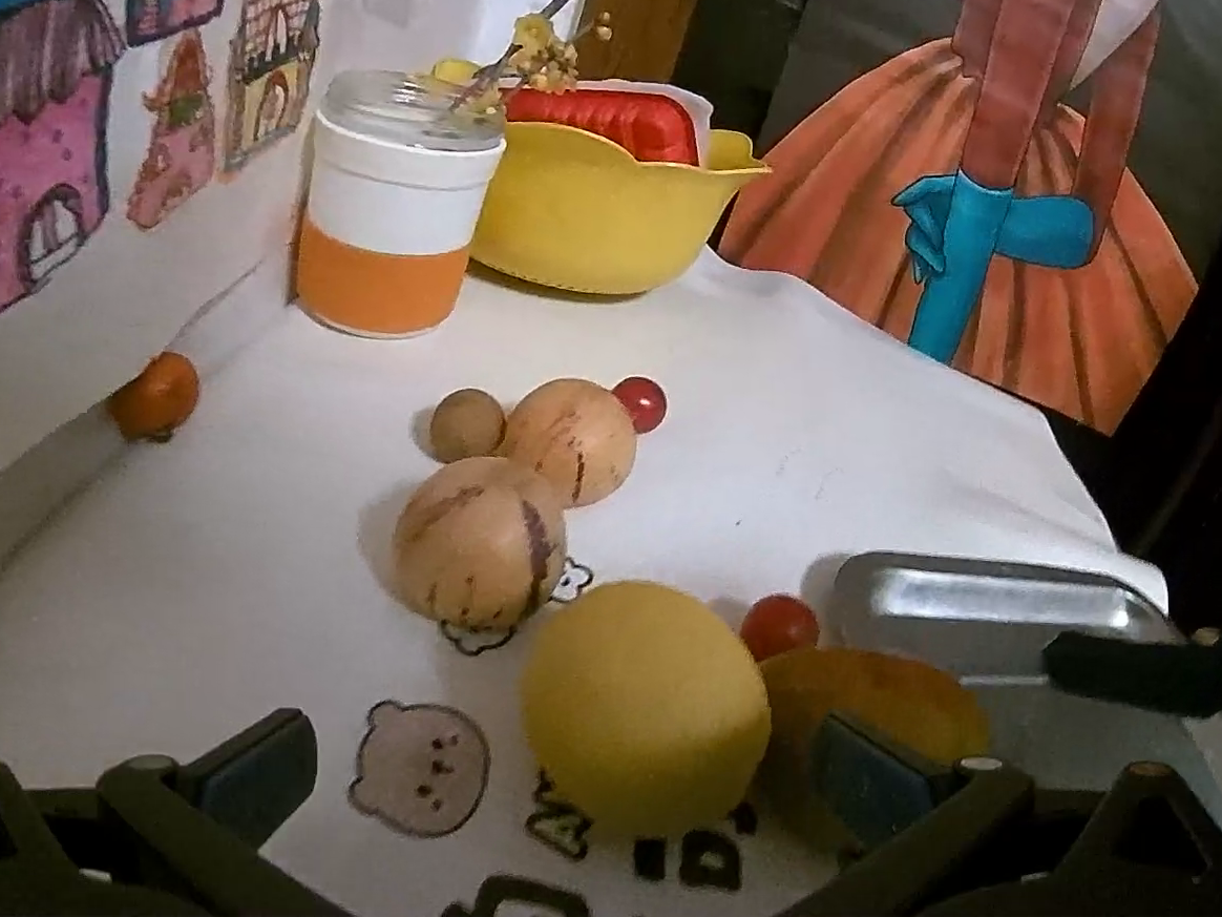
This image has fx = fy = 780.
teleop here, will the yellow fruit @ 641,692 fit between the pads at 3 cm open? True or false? false
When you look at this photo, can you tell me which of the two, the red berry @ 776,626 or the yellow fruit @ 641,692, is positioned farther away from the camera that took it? the red berry
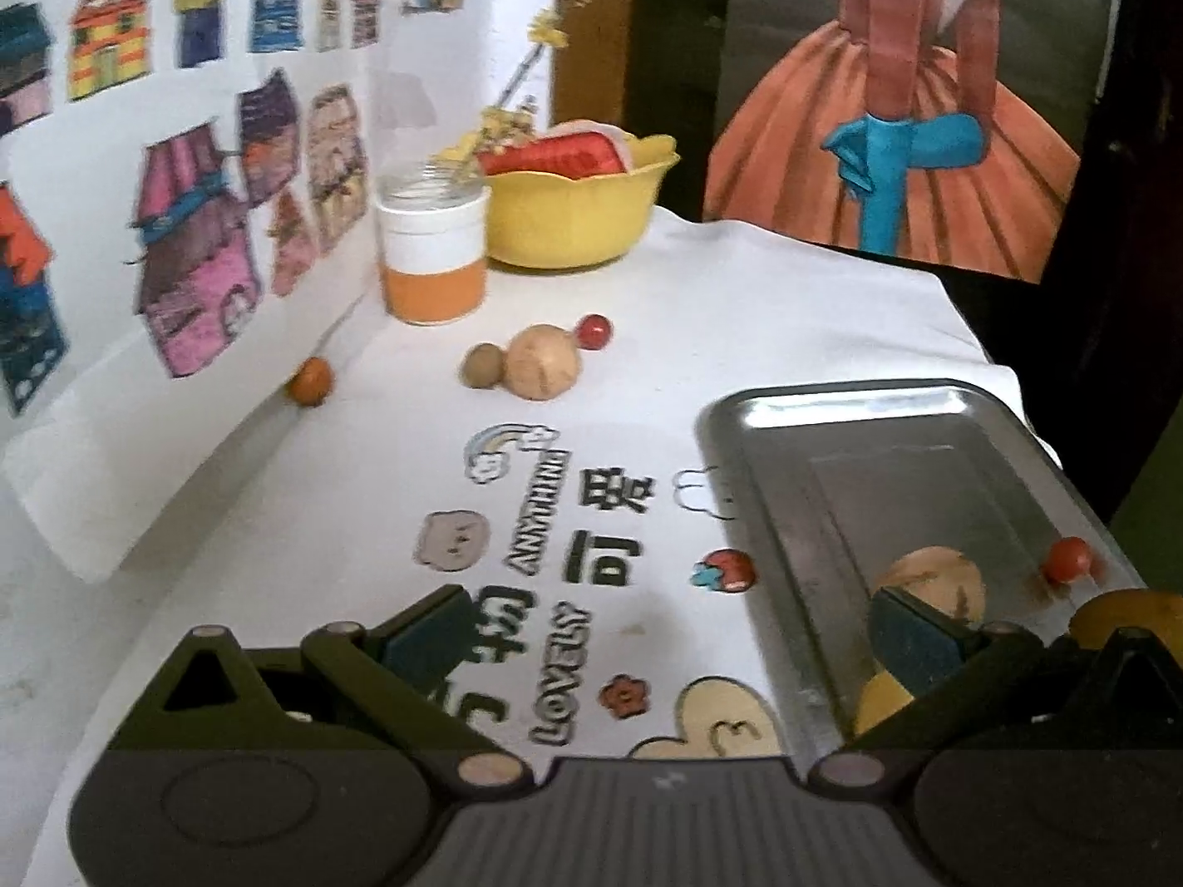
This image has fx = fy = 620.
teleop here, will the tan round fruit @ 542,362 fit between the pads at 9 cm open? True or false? true
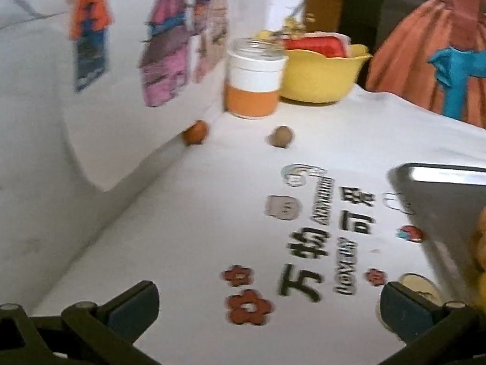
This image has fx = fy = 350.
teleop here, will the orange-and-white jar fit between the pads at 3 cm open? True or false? false
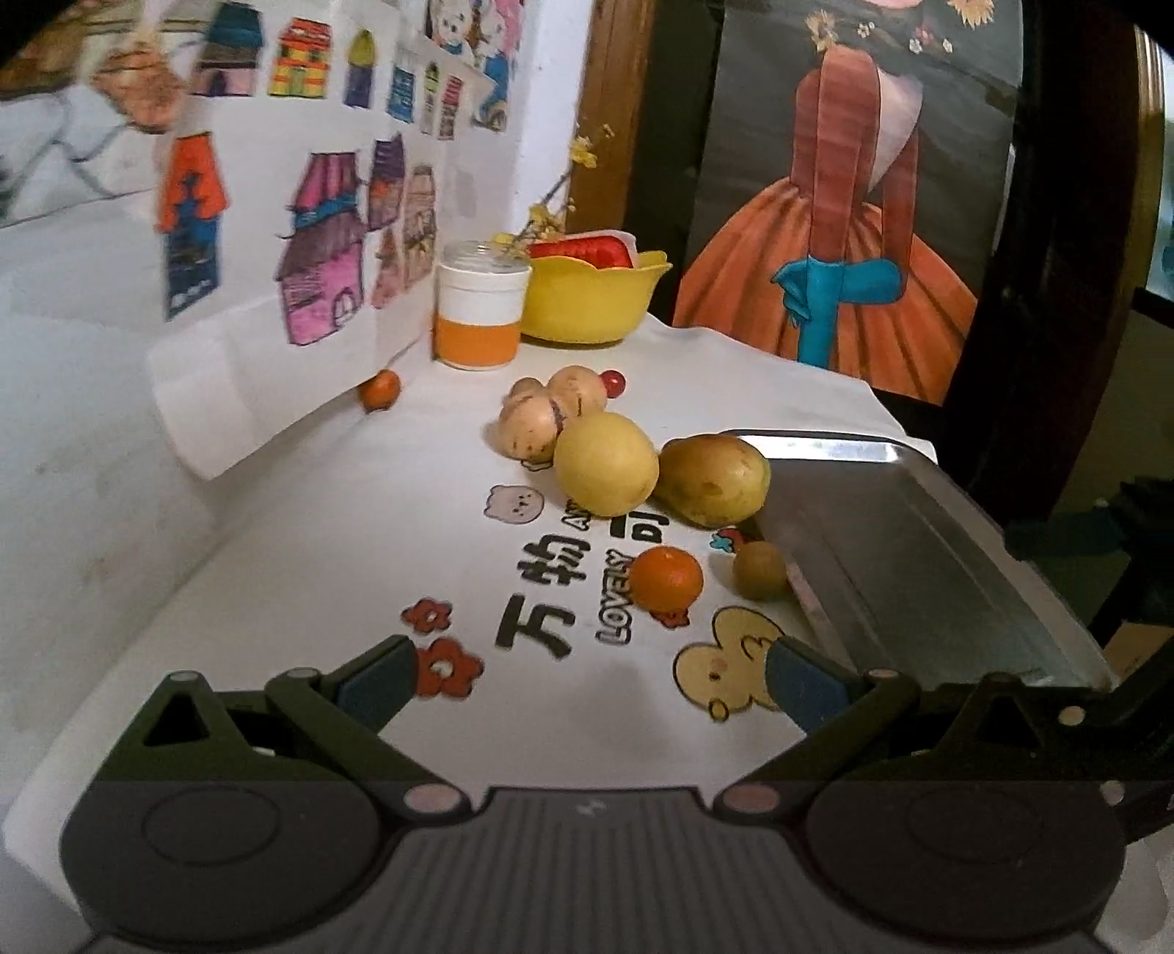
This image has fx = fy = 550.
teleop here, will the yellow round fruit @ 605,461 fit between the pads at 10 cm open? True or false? true
